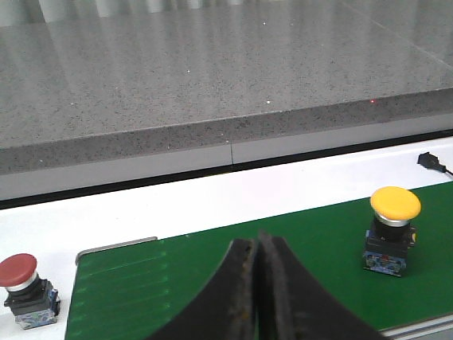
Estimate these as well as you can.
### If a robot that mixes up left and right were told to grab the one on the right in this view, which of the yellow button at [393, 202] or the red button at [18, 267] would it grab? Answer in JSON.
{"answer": "the red button"}

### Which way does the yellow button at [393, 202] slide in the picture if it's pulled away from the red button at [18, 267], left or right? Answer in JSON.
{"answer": "right"}

